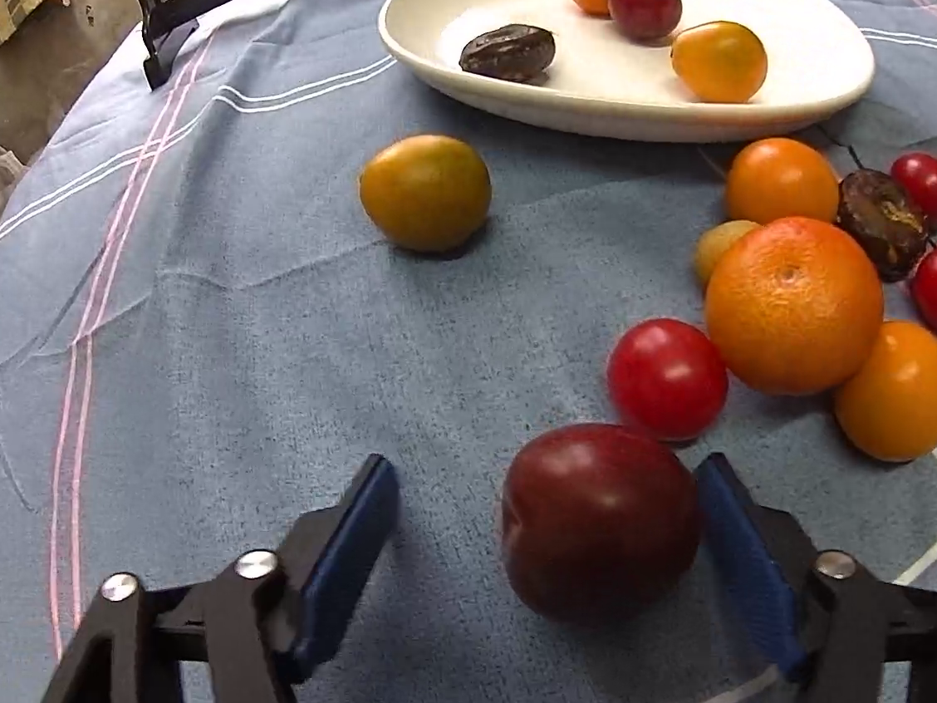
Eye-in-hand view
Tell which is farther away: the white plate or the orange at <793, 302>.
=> the white plate
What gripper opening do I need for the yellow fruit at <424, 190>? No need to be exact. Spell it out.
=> thirty-eight millimetres
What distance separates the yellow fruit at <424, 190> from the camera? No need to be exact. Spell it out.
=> one hundred forty-four millimetres
